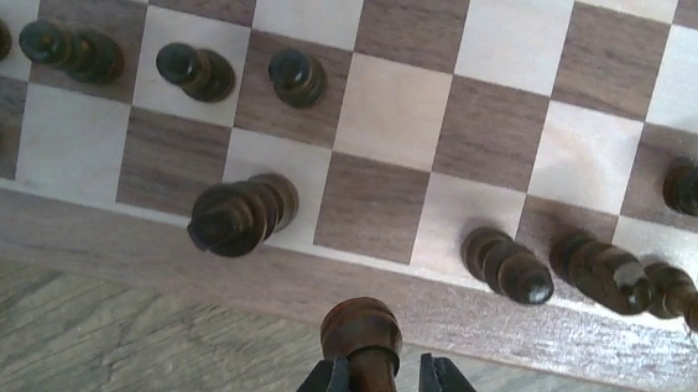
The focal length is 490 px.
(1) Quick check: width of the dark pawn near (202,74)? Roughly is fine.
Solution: 12 millimeters
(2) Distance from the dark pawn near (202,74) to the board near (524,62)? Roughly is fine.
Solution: 92 millimeters
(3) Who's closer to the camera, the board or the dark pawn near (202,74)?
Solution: the dark pawn
